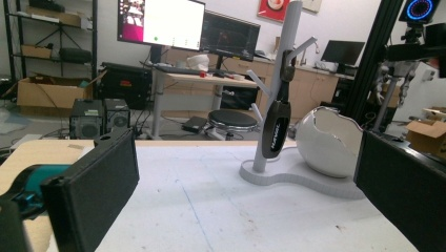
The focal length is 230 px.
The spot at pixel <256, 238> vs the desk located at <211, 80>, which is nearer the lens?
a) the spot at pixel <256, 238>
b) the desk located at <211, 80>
a

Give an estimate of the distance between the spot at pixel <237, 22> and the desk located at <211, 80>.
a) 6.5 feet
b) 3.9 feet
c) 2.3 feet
c

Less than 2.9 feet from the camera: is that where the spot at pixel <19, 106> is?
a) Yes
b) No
b

